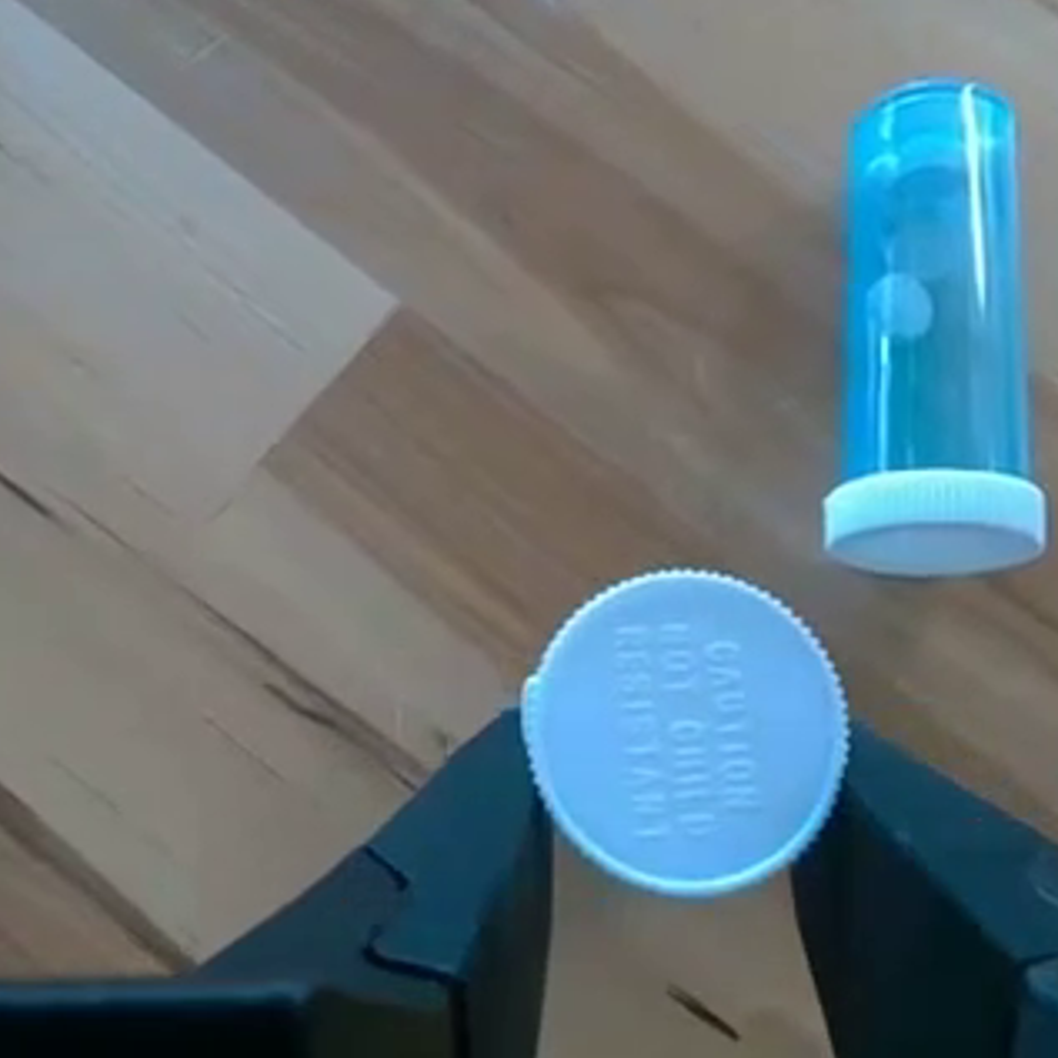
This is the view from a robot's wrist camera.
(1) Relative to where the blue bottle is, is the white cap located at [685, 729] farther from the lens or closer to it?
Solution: Closer
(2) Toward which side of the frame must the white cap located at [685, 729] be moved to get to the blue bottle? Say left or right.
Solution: Right
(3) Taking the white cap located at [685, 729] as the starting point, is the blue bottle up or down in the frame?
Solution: Up
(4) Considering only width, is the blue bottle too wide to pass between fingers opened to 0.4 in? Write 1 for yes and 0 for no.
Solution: 1
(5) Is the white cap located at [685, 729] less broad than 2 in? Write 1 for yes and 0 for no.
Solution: 1
